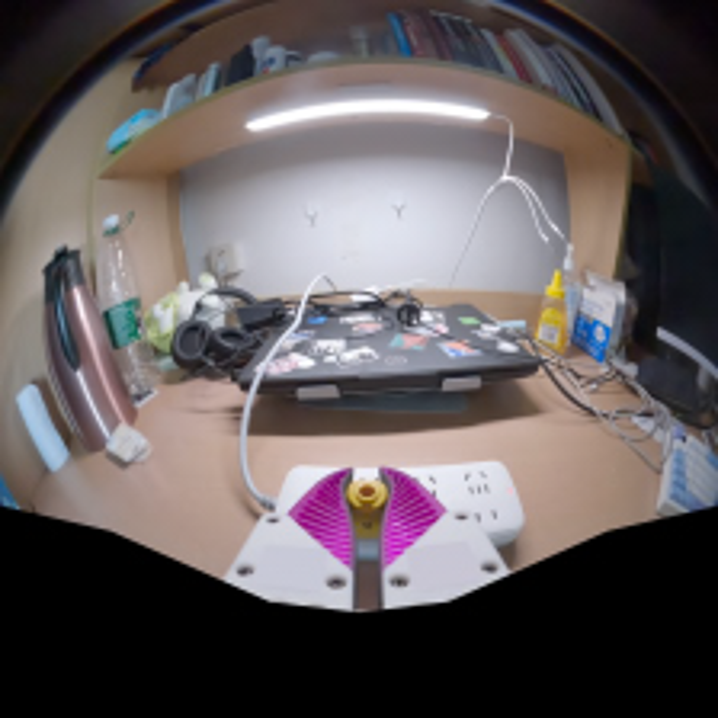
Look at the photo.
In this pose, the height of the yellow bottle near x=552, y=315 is 12.6 cm.
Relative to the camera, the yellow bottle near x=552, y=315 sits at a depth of 39.1 cm.
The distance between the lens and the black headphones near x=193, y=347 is 42.9 cm.
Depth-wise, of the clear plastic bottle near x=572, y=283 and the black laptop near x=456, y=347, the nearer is the black laptop.
